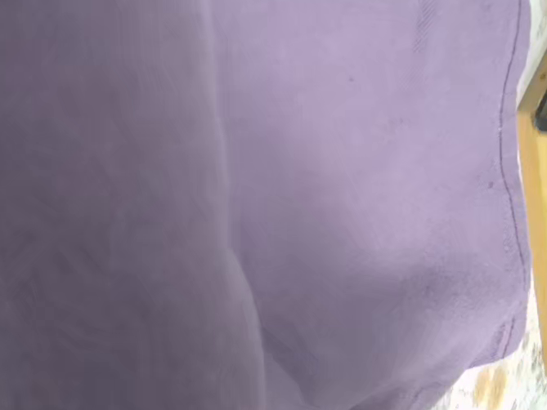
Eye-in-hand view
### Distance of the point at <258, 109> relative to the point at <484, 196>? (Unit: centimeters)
16.7 cm.

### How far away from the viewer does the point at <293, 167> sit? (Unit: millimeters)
193 mm.

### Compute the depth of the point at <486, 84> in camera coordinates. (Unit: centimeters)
29.3 cm.

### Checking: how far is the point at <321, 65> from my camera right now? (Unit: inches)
8.0 in.

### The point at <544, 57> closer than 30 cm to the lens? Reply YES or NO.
NO.

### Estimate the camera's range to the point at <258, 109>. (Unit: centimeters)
18.0 cm.

